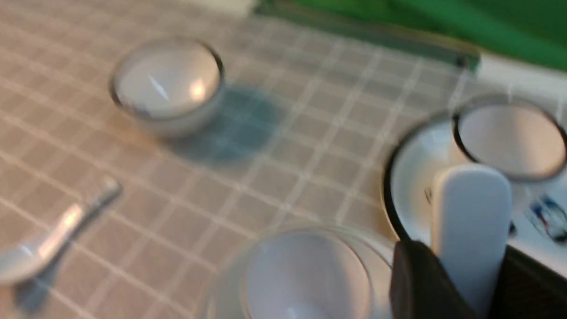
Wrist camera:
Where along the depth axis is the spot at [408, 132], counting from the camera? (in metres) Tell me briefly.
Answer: In this image, the depth of the spot at [408, 132] is roughly 0.393 metres.
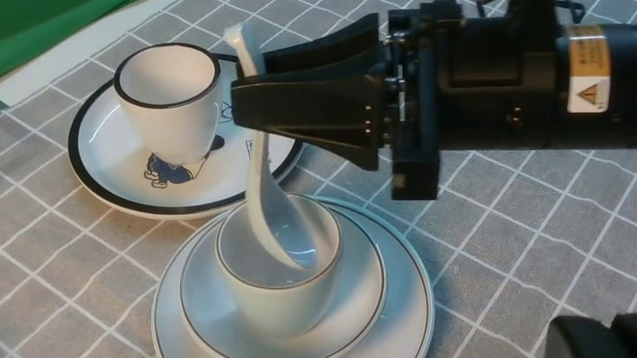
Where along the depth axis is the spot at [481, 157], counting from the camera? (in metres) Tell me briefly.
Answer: In this image, the depth of the spot at [481, 157] is roughly 0.569 metres.
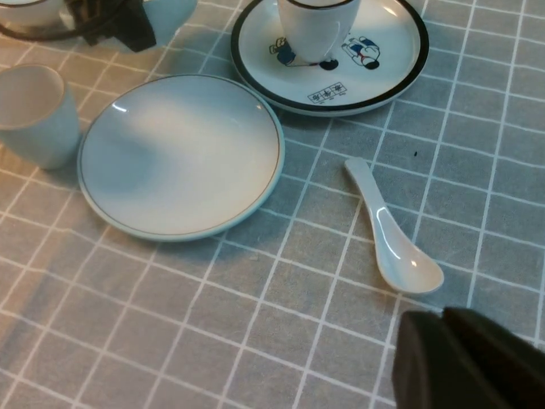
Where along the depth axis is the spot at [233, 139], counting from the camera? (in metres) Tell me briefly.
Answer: In this image, the depth of the spot at [233, 139] is roughly 0.468 metres.
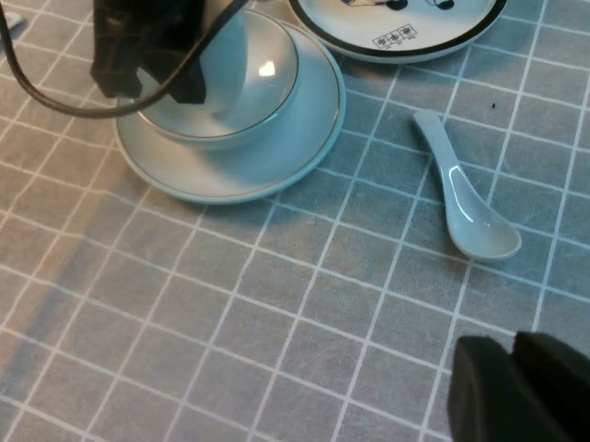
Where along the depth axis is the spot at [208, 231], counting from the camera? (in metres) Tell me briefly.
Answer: In this image, the depth of the spot at [208, 231] is roughly 0.409 metres.
